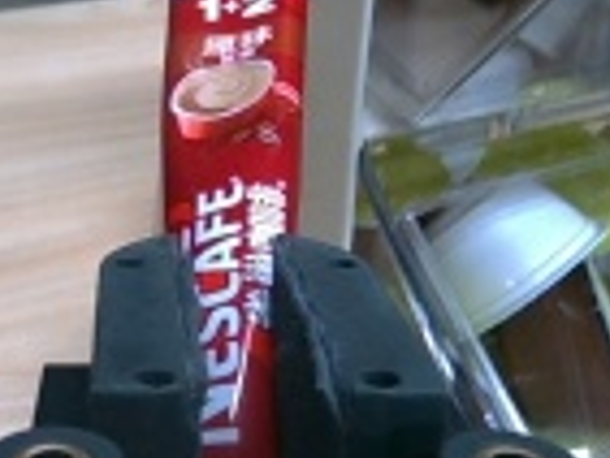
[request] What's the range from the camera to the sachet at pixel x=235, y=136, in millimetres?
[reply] About 115 mm from the camera.
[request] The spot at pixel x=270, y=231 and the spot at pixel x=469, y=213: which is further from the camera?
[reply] The spot at pixel x=469, y=213, I'd say.
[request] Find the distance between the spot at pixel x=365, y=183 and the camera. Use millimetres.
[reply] 229 mm from the camera.
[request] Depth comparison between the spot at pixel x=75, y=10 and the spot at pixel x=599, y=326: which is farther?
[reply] The more distant is the spot at pixel x=75, y=10.
